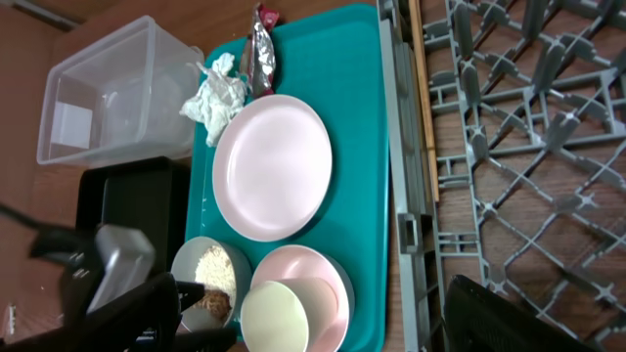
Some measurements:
[request] L/R offset to the pale pink round bowl @ (x=294, y=260) from the tips? A rough figure will do.
[reply] It comes to 2 cm left.
[request] Work out where to send the fingers, relative to themselves, to reach the small cup @ (x=290, y=306). A rough figure will do.
[reply] It's 2 cm left, 15 cm down and 13 cm forward.
[request] How far forward until the jaws are level with the pale pink round bowl @ (x=294, y=260)? A rough figure will do.
[reply] That'd be 21 cm.
